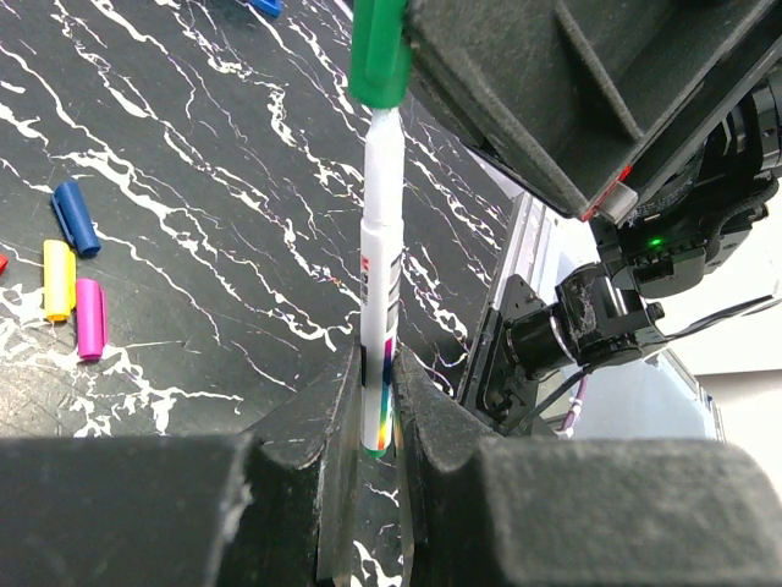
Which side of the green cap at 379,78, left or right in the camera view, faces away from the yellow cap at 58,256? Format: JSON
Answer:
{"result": "right"}
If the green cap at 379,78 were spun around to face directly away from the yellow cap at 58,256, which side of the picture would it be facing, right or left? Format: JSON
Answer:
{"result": "right"}
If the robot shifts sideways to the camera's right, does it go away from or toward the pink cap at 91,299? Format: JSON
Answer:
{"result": "away from"}
